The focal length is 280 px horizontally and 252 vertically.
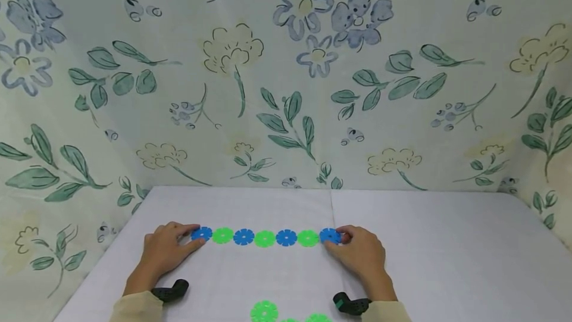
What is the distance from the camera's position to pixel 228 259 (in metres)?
0.594

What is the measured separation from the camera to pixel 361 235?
56.7cm

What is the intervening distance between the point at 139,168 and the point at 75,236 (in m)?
0.239

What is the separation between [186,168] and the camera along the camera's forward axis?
748mm

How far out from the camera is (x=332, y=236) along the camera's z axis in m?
0.628

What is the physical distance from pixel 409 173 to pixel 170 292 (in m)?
0.621

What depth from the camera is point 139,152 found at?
71.8cm

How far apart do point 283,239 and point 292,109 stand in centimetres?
32.6

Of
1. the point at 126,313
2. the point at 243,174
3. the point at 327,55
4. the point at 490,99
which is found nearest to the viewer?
the point at 126,313

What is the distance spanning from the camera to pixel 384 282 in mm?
490

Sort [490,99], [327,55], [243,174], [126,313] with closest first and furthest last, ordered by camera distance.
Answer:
[126,313]
[327,55]
[490,99]
[243,174]

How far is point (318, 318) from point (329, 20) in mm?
579

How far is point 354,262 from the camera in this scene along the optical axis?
532 millimetres

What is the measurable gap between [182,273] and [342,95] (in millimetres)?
525

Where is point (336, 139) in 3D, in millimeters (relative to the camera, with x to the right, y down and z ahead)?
(122, -56, 675)

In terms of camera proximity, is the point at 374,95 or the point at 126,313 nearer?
the point at 126,313

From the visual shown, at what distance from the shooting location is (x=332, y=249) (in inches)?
22.88

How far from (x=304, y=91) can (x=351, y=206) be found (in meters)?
0.343

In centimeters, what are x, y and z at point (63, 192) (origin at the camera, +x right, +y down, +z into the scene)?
(-40.8, 6.5, 51.4)

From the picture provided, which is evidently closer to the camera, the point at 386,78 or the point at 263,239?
the point at 386,78

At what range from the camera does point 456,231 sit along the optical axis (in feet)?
2.223

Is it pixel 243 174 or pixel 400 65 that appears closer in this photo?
pixel 400 65

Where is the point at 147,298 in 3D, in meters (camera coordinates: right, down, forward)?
(-0.229, 0.254, 0.463)
